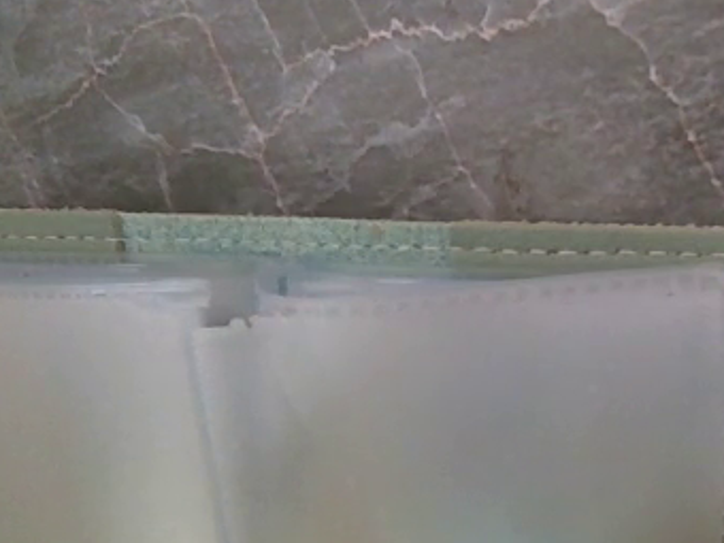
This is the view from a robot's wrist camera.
[INFO] camera-to-surface at (690, 45) distance: 7.9 centimetres
[INFO] the surface at (50, 92) distance from lens: 11.5 centimetres
[INFO] the surface at (343, 399) distance from viewpoint: 9.2 centimetres
[INFO] the surface at (388, 284) distance from lens: 9.1 centimetres
[INFO] the surface at (160, 50) depth from viewpoint: 10.7 centimetres
[INFO] viewer distance to the surface at (363, 211): 9.8 centimetres
[INFO] the surface at (343, 399) distance from the surface at (690, 45): 5.1 centimetres
